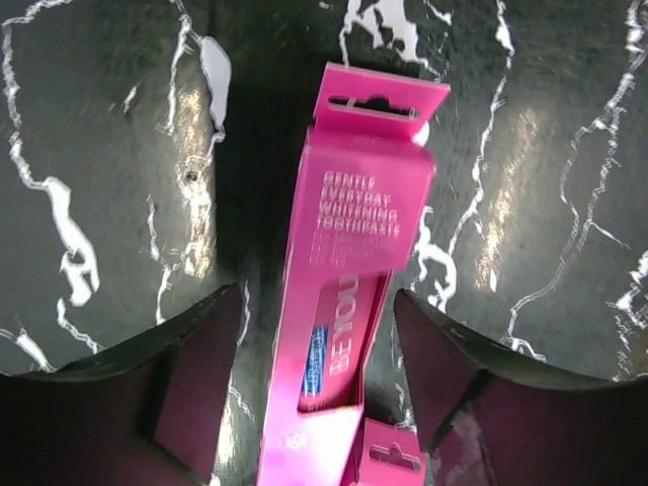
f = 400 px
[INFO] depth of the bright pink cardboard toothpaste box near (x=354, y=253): 0.120 m
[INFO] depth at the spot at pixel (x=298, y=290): 0.125 m
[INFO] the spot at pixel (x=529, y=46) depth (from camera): 0.127 m
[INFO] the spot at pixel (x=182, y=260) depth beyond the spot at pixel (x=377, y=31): 0.032 m
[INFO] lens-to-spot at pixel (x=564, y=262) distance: 0.167 m
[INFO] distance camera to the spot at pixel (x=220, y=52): 0.122 m
